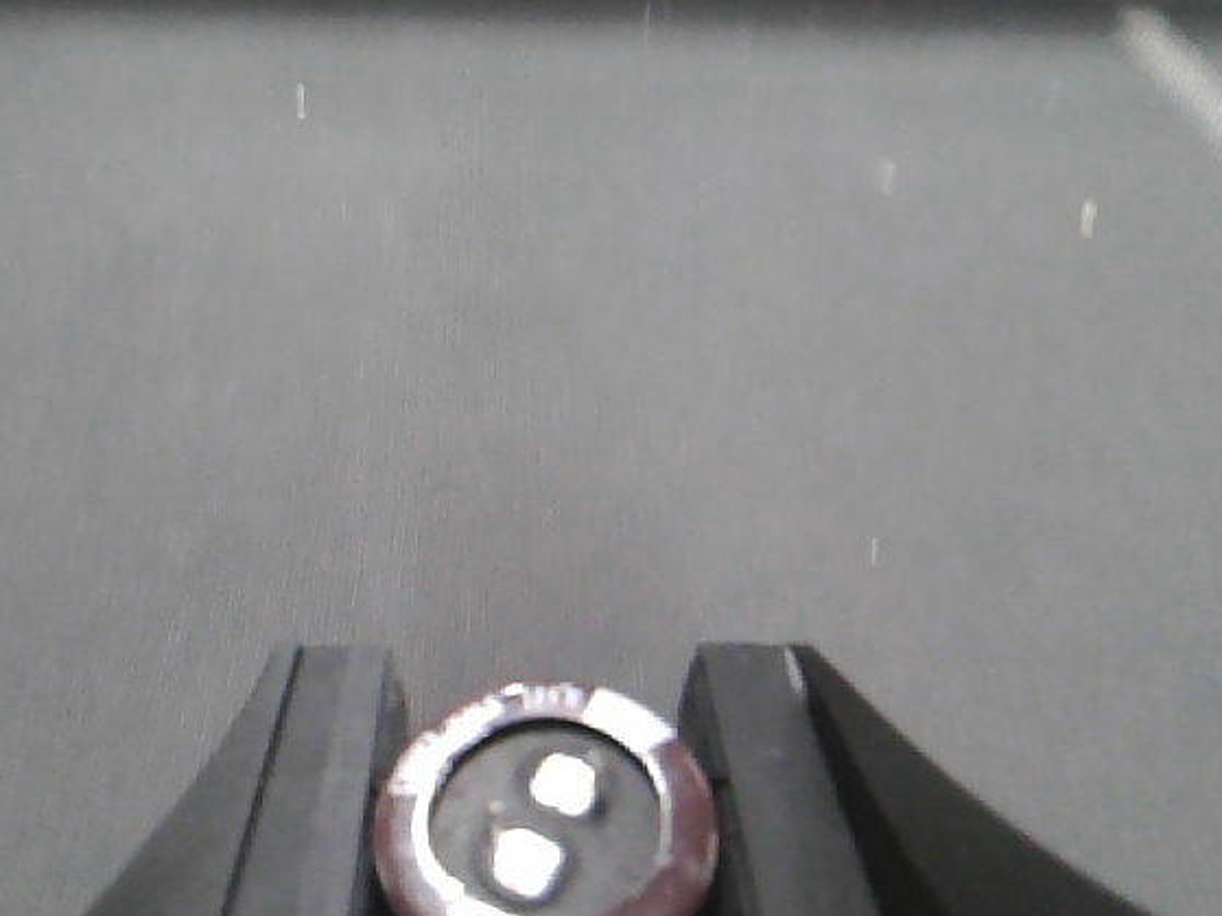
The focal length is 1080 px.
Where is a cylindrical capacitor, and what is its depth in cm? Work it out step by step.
Location: (545, 831)
Edges: (374, 837), (715, 837)
Span in the image = 715 - 374 = 341 px
Actual span ≈ 2.6 cm
Depth = focal length * actual span / span in the image = 1080 * 2.6 / 341 = 8.2 cm
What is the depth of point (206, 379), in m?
0.453
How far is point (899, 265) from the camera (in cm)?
52.1
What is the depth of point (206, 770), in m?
0.090
